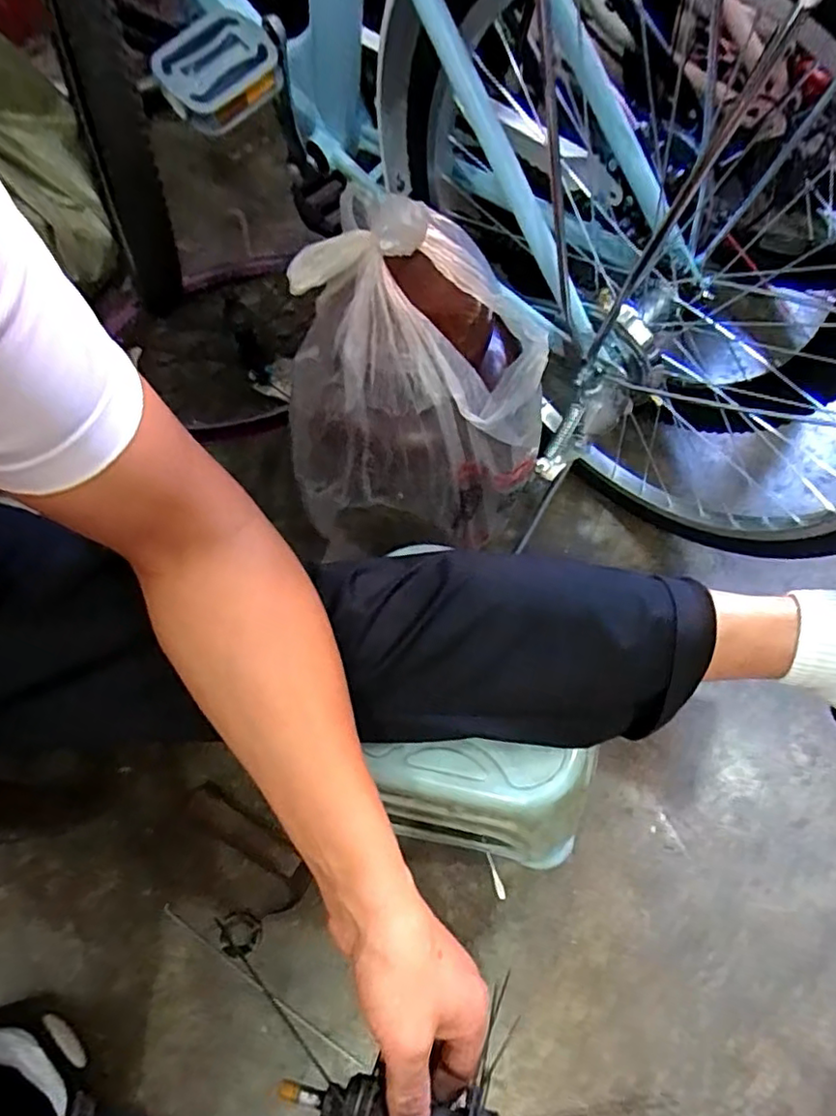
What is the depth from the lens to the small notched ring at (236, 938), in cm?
63.1
